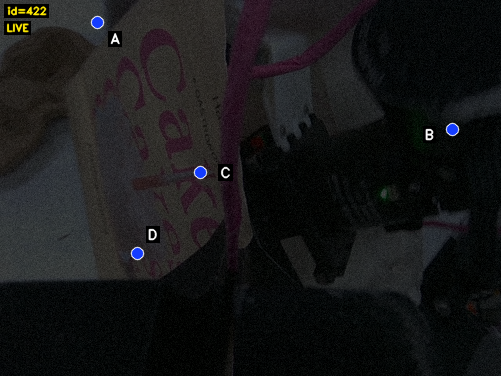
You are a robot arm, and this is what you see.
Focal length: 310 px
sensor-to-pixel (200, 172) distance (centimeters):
16
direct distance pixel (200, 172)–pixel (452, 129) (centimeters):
11
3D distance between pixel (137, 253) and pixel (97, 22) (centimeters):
42
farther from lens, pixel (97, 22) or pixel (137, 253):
pixel (97, 22)
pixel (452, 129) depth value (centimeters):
10
